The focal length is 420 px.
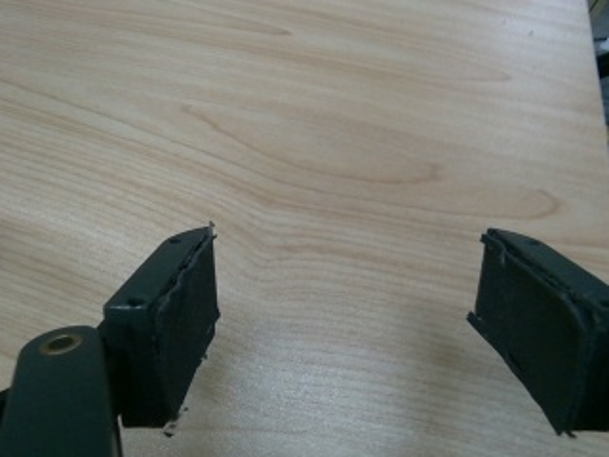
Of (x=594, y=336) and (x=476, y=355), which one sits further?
(x=476, y=355)

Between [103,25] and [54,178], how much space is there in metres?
0.084

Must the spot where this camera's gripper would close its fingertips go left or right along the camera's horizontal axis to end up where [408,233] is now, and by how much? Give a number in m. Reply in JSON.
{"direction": "right", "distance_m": 0.023}

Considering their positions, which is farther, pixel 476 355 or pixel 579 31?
pixel 579 31

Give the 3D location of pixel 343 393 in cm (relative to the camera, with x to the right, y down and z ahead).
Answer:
(1.0, 4.3, 10.9)

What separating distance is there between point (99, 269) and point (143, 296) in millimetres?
67

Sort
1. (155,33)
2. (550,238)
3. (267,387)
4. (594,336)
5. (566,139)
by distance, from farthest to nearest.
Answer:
1. (155,33)
2. (566,139)
3. (550,238)
4. (267,387)
5. (594,336)

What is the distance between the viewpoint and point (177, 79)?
0.550ft

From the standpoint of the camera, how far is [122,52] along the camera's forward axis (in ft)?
0.573

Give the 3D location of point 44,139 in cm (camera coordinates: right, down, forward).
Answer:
(-9.3, -3.2, 14.9)

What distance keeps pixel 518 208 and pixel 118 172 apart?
0.138m

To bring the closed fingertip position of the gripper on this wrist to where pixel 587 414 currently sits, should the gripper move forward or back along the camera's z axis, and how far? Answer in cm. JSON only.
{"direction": "back", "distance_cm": 4.6}

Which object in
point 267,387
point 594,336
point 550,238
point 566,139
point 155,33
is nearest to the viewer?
point 594,336

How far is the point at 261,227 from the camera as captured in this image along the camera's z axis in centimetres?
13.3

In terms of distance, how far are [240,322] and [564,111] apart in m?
0.152

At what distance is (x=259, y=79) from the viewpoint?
0.555 ft

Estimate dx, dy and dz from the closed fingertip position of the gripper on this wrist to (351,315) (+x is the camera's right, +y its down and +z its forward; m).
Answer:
(0.003, 0.019, 0.007)

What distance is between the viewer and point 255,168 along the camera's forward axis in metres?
0.146

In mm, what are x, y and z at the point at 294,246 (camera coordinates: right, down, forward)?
(-3, 6, 130)

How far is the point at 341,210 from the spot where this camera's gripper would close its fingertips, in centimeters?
2.8

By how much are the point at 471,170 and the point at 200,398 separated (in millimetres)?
116

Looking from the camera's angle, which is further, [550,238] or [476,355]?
[550,238]

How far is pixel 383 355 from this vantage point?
11.4 centimetres

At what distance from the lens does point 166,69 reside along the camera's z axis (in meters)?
0.170

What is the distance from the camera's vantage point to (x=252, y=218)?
13.5cm

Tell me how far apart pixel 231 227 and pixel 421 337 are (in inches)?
2.63

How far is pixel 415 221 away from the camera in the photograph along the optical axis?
5.36 inches
